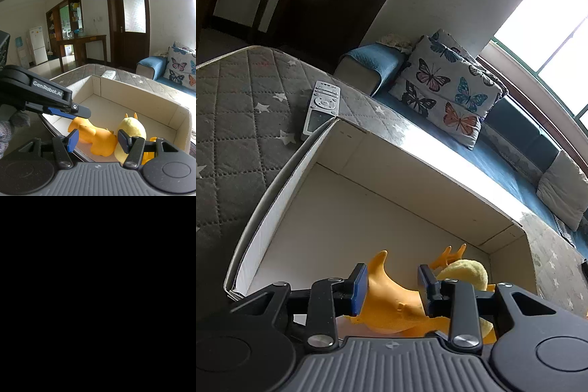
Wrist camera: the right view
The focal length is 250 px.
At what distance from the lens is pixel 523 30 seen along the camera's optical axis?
5.955ft

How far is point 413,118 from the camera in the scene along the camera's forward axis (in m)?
1.31

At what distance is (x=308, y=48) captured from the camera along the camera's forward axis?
6.008 feet

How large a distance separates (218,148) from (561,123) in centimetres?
286.2

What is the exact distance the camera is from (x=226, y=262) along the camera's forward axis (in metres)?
0.17

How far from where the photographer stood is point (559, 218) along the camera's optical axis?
1726 millimetres

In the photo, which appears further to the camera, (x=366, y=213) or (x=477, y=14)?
(x=477, y=14)

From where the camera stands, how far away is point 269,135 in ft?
0.90

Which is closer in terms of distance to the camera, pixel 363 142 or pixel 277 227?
pixel 277 227

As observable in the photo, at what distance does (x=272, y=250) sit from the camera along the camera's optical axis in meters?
0.19

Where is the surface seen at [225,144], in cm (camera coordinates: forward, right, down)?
(23.0, -18.7, -6.0)

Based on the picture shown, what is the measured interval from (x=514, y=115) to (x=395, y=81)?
0.92 meters

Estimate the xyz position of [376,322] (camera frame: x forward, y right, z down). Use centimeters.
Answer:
(15.0, -1.1, 8.3)

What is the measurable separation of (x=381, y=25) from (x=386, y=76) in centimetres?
78.5

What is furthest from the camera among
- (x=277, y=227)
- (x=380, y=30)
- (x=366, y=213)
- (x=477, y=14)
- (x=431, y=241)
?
(x=380, y=30)

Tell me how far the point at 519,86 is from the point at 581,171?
3.331 feet

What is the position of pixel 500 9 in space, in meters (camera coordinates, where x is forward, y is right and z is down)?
(1.294, 0.774, -1.368)

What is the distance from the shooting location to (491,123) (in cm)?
167.7

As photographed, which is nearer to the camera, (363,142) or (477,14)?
(363,142)

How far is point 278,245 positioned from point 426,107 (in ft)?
4.46

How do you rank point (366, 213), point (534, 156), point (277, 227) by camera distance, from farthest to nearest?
point (534, 156), point (366, 213), point (277, 227)

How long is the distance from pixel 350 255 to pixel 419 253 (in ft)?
0.28

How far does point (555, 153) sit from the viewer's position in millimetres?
1679
